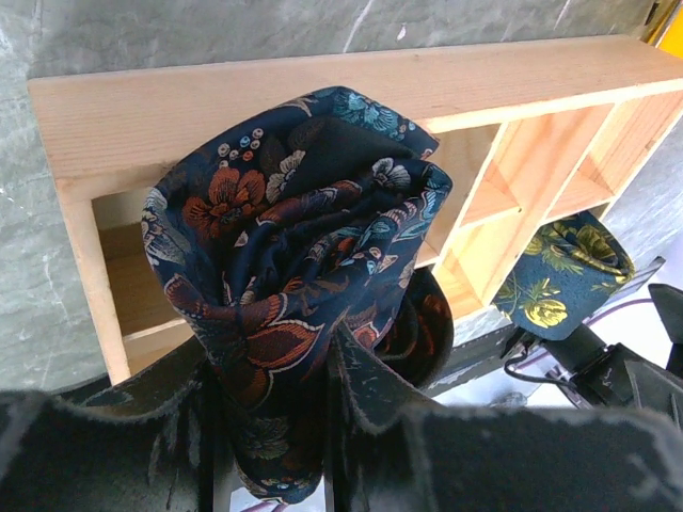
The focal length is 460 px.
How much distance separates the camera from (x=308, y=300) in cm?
9.7

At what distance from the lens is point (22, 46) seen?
121 mm

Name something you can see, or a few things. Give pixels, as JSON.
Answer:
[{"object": "held tie", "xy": [299, 236]}]

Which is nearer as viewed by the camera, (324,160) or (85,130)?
(85,130)

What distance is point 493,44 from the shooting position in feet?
0.743

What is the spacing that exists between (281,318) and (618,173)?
0.289 m

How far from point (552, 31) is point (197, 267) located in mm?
233

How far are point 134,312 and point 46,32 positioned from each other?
0.094 m

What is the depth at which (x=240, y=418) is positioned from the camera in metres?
0.102

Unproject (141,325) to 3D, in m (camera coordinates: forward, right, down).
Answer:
(0.161, -0.073, 0.025)

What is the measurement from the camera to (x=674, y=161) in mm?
494

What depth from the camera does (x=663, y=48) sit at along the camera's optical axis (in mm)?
285

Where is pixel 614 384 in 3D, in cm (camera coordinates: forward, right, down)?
(60.2, 34.0, 16.1)

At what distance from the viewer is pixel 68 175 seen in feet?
0.326

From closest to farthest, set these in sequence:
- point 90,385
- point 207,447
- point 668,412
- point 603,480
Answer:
point 603,480
point 207,447
point 90,385
point 668,412

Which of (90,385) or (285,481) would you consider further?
(90,385)

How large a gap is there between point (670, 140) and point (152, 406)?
51.9cm

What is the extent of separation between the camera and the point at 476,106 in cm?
16.8
